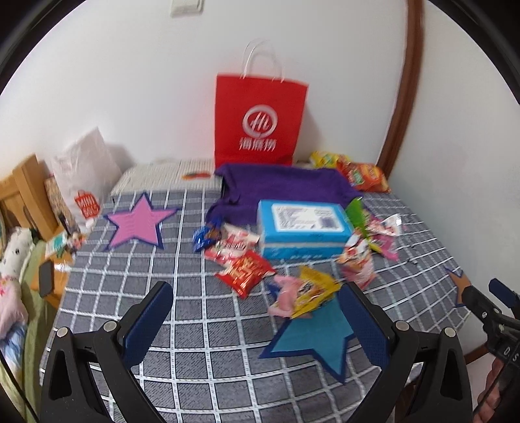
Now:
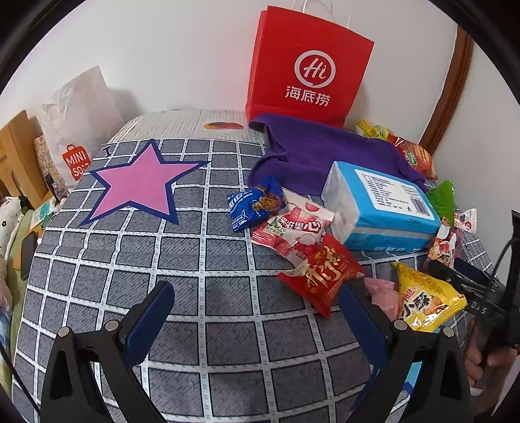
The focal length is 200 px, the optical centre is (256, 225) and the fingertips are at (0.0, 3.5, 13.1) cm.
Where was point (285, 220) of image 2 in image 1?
[225, 243]
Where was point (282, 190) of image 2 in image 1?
[224, 225]
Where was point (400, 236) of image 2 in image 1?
[309, 246]
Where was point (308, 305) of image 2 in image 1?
[233, 291]
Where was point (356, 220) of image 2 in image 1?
[263, 239]
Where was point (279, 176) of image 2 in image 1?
[224, 215]
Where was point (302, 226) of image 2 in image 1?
[234, 246]
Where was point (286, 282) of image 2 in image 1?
[220, 278]
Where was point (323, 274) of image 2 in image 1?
[240, 272]
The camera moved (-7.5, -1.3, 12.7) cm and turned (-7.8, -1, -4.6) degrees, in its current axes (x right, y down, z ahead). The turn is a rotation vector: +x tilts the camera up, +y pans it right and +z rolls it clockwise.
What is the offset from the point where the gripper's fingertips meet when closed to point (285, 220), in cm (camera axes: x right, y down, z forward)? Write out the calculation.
Match in image 1: (225, 243)
Lens distortion: small
With the camera's turn undone = (225, 243) rotated by (7.8, 1, 4.6) degrees = (228, 213)
Shift in x = 228 - 285 = -57 px
Pixels from centre = 228 - 256 = -28 px
Depth = (focal length * move right - pixels from centre * move ahead) / shift = (200 * (-7.5) - (-28) * 12.7) / (-57) = (-1500 - (-355.6)) / (-57) = -1144.4 / (-57) = 20.1 cm
Right of the camera = (x - centre x) * depth / focal length = (285 - 256) * 20.1 / 200 = 2.9 cm
Down from the camera = (y - centre y) * depth / focal length = (220 - 225) * 20.1 / 200 = -0.5 cm
Offset = (right, down, depth) - fingertips = (2.9, -0.5, 20.1) - (0.0, 3.5, 13.1) = (2.9, -4.0, 7.0) cm
Is that point where the fingertips would close? no
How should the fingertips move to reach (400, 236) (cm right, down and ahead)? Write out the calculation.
Match in image 1: (309, 246)
Lens distortion: too large to triangulate
Estimated depth ~ 18.2 cm
Right of the camera ~ 16.2 cm
Down from the camera ~ 1.2 cm
Offset = (right, down, depth) - fingertips = (16.2, 1.2, 18.2) - (0.0, 3.5, 13.1) = (16.2, -2.3, 5.1) cm
Is that point where the fingertips would close? no
